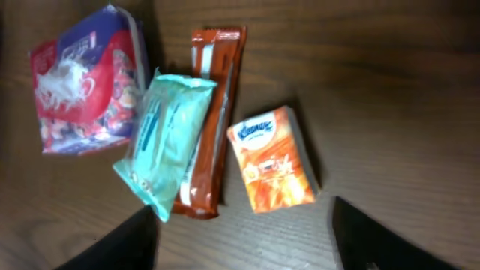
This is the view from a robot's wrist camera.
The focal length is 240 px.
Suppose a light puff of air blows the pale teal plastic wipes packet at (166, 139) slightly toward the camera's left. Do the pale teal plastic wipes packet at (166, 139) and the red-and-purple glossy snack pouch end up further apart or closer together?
Closer together.
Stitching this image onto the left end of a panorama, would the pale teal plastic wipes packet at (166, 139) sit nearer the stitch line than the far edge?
No.
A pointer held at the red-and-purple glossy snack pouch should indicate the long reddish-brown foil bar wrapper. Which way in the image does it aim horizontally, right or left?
Right.
